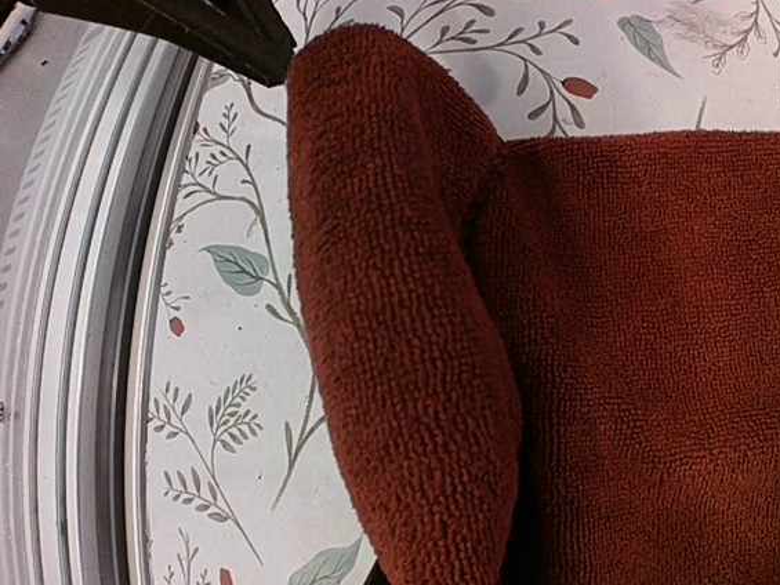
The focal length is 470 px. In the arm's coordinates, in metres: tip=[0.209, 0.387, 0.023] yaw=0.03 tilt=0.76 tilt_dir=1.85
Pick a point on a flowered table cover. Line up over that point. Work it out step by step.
Flowered table cover: pixel (594, 50)
Where the gripper would land: (449, 534)
Gap right in the picture ≈ 0.049 m
Gap up in the picture ≈ 0.139 m
Picture right, in the arm's axes = (cos(yaw), sin(yaw)) = (cos(0.03), sin(0.03)) = (1.000, 0.030)
Picture up, in the arm's axes = (-sin(yaw), cos(yaw)) = (-0.030, 1.000)
Move = gap right × picture right + gap up × picture up = 0.049 × (1.000, 0.030) + 0.139 × (-0.030, 1.000) = (0.045, 0.140) m
Goal = tip + move = (0.209, 0.387) + (0.045, 0.140) = (0.254, 0.527) m
Distance to move = √(0.045² + 0.140²) = 0.147 m
Already lined up (within 0.02 m)? 0.147 ≥ 0.02, so no
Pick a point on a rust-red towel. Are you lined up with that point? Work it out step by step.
Rust-red towel: pixel (617, 335)
Where the gripper would land: (449, 534)
Gap right in the picture ≈ 0.038 m
Gap up in the picture ≈ 0.043 m
Picture right, in the arm's axes = (cos(yaw), sin(yaw)) = (cos(0.03), sin(0.03)) = (1.000, 0.030)
Picture up, in the arm's axes = (-sin(yaw), cos(yaw)) = (-0.030, 1.000)
Move = gap right × picture right + gap up × picture up = 0.038 × (1.000, 0.030) + 0.043 × (-0.030, 1.000) = (0.037, 0.044) m
Goal = tip + move = (0.209, 0.387) + (0.037, 0.044) = (0.246, 0.431) m
Distance to move = √(0.037² + 0.044²) = 0.057 m
Lined up (within 0.02 m)? 0.057 ≥ 0.02, so no
